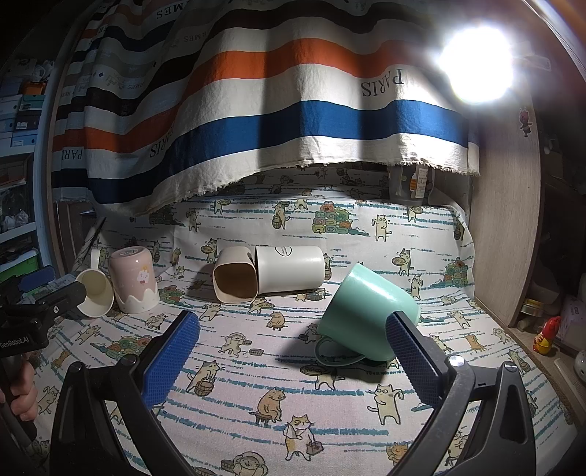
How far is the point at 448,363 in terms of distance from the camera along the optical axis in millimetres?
60

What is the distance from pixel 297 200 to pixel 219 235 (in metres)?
0.178

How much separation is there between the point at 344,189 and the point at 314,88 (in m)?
0.253

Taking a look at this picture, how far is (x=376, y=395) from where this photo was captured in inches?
6.75

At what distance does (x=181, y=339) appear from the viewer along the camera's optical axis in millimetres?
87

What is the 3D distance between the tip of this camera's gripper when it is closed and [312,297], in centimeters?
24.8

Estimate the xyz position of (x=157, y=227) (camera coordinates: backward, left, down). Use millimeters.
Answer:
(-472, 329, -48)

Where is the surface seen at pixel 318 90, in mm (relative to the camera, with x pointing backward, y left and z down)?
(-312, -42, -263)

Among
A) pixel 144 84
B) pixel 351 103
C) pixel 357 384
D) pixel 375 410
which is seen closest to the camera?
pixel 375 410

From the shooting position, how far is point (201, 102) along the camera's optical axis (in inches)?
11.86

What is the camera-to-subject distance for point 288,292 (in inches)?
15.17

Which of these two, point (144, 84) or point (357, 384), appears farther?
point (144, 84)

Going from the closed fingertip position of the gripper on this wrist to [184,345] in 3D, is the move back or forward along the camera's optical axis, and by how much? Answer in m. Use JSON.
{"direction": "back", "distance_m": 0.041}

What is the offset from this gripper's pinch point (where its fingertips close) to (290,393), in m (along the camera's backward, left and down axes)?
(-0.052, 0.004, 0.102)

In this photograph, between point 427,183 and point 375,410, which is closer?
point 375,410

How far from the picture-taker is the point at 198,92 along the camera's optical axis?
29.9cm

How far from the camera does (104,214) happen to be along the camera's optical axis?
0.409 meters

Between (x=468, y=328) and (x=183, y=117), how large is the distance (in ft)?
1.922

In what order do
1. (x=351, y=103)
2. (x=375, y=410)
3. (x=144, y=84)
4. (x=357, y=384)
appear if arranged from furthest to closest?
(x=144, y=84) > (x=351, y=103) > (x=357, y=384) > (x=375, y=410)

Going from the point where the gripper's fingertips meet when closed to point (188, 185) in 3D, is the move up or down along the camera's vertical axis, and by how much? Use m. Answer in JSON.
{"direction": "up", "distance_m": 0.142}

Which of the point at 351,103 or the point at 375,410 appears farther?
the point at 351,103

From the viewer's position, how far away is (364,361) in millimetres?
220

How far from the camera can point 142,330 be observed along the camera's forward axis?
0.250 m

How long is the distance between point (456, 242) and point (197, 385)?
1.716 feet

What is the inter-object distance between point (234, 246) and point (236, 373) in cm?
26.0

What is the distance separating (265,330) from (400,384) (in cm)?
18.0

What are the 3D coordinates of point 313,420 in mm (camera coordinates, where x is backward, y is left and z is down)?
(-149, -17, 148)
